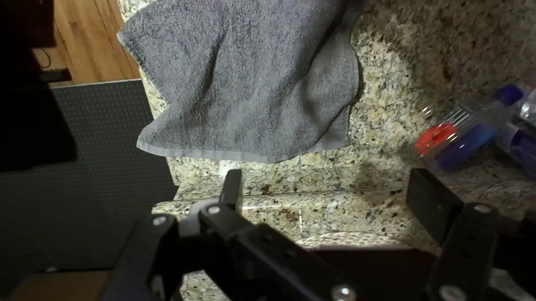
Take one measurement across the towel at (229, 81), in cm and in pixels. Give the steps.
True span ~ 35.1 cm
Edges: (152, 81), (359, 81)
Span in pixels = 359 - 152 = 207 px
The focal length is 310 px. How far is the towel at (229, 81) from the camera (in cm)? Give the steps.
Distance from the camera = focal length * true span / span in pixels = 310 * 35.1 / 207 = 52.6 cm
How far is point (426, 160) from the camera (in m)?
0.546
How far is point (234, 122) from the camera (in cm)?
56.3
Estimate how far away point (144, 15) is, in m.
0.474
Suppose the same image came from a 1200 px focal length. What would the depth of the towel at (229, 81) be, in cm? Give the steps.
Distance from the camera = focal length * true span / span in pixels = 1200 * 35.1 / 207 = 203.5 cm
